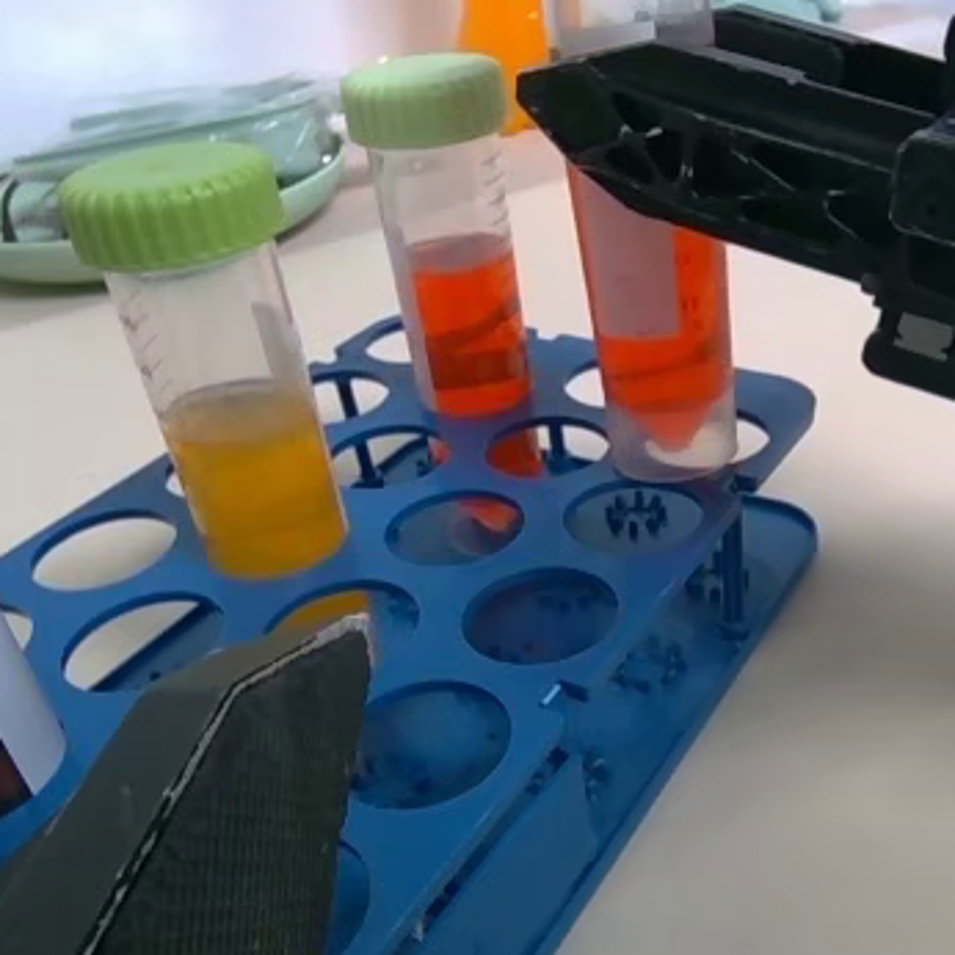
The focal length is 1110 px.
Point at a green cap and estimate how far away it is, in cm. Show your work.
Pixel: (180, 205)
Endpoints: (69, 229), (273, 184)
Size in the image = sqrt((273 - 69)^2 + (229 - 184)^2) = 209 px
Physical size ≈ 3.2 cm
Distance = focal length * physical size / size in the image = 1110 * 3.2 / 209 = 17.0 cm
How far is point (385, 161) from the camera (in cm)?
22.8
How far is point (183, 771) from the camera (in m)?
0.067
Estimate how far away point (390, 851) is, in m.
0.151
